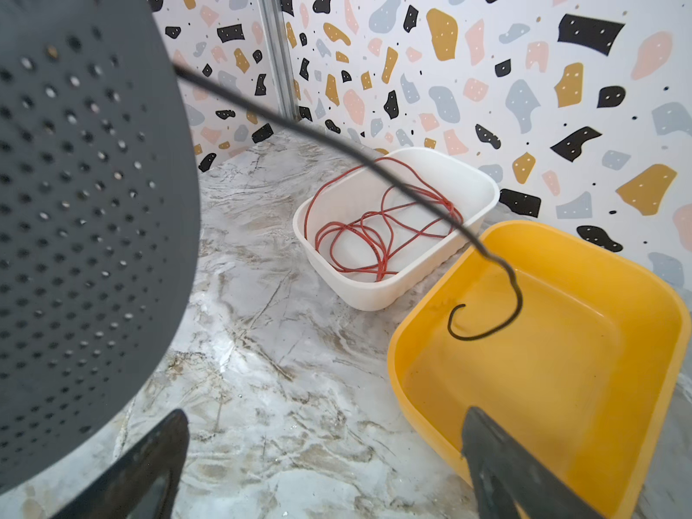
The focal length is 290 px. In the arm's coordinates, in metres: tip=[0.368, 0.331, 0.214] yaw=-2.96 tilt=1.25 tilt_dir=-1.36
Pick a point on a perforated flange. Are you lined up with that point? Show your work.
Perforated flange: at (60, 199)
Going straight down, the gripper lands at: (348, 506)
Gap right in the picture ≈ -0.054 m
Gap up in the picture ≈ 0.027 m
Picture right, in the arm's axes = (cos(yaw), sin(yaw)) = (cos(-2.96), sin(-2.96)) = (-0.984, -0.181)
Picture up, in the arm's axes = (-sin(yaw), cos(yaw)) = (0.181, -0.984)
Move = gap right × picture right + gap up × picture up = -0.054 × (-0.984, -0.181) + 0.027 × (0.181, -0.984) = (0.058, -0.017) m
Target = tip + move = (0.368, 0.331) + (0.058, -0.017) = (0.426, 0.314) m
Length of the move = √(0.058² + (-0.017)²) = 0.060 m
Lined up (within 0.02 m)? 0.060 ≥ 0.02, so no
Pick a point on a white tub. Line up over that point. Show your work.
White tub: at (466, 186)
Going straight down, the gripper lands at: (348, 506)
Gap right in the picture ≈ 0.184 m
Gap up in the picture ≈ 0.310 m
Picture right, in the arm's axes = (cos(yaw), sin(yaw)) = (cos(-2.96), sin(-2.96)) = (-0.984, -0.181)
Picture up, in the arm's axes = (-sin(yaw), cos(yaw)) = (0.181, -0.984)
Move = gap right × picture right + gap up × picture up = 0.184 × (-0.984, -0.181) + 0.310 × (0.181, -0.984) = (-0.125, -0.338) m
Target = tip + move = (0.368, 0.331) + (-0.125, -0.338) = (0.243, -0.007) m
Length of the move = √((-0.125)² + (-0.338)²) = 0.360 m
Already lined up (within 0.02 m)? 0.360 ≥ 0.02, so no
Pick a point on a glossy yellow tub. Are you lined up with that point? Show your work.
Glossy yellow tub: at (573, 377)
Going straight down, the gripper lands at: (348, 506)
Gap right in the picture ≈ 0.213 m
Gap up in the picture ≈ 0.082 m
Picture right, in the arm's axes = (cos(yaw), sin(yaw)) = (cos(-2.96), sin(-2.96)) = (-0.984, -0.181)
Picture up, in the arm's axes = (-sin(yaw), cos(yaw)) = (0.181, -0.984)
Move = gap right × picture right + gap up × picture up = 0.213 × (-0.984, -0.181) + 0.082 × (0.181, -0.984) = (-0.195, -0.119) m
Target = tip + move = (0.368, 0.331) + (-0.195, -0.119) = (0.173, 0.212) m
Length of the move = √((-0.195)² + (-0.119)²) = 0.228 m
Lined up (within 0.02 m)? 0.228 ≥ 0.02, so no
